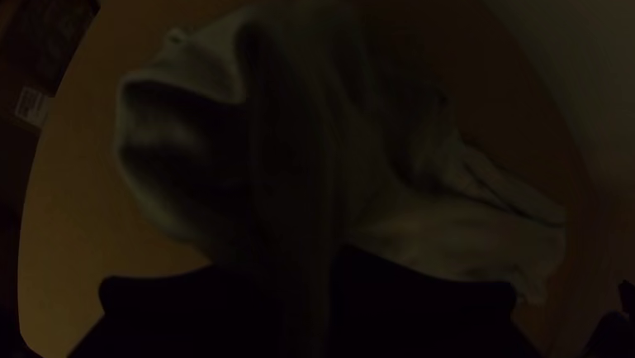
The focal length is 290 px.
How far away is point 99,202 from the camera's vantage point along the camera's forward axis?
12.6cm

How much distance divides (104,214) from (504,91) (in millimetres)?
431

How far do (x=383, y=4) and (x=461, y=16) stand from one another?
136 millimetres

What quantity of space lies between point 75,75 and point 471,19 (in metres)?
0.409

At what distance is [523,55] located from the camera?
35.2 centimetres

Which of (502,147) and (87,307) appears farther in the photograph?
(502,147)

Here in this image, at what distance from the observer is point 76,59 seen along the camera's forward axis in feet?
0.375

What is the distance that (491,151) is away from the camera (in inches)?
11.12

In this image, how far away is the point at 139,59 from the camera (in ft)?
0.443

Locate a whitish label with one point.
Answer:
(31,107)

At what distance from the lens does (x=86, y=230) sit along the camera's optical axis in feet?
0.401

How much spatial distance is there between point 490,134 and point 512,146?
0.200 ft

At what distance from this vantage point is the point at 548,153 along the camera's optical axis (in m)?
0.382

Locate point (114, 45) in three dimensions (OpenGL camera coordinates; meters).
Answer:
(-0.123, 0.079, -0.126)

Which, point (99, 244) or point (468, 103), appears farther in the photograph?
point (468, 103)

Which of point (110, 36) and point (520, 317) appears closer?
point (110, 36)

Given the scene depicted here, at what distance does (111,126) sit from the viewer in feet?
0.423

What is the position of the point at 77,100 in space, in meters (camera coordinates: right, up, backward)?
(-0.140, 0.044, -0.118)
